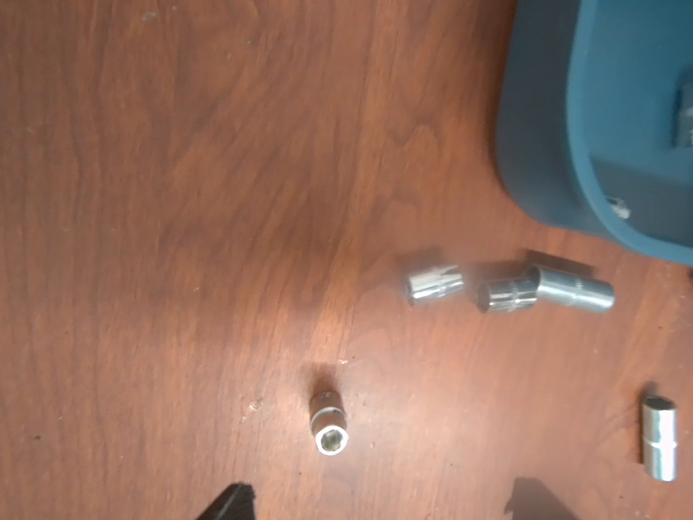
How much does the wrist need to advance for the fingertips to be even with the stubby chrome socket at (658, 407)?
It's 99 millimetres.
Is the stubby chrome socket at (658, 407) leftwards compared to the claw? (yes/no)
No
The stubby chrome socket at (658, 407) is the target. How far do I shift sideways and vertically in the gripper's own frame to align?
You'd move 167 millimetres right and 70 millimetres down.
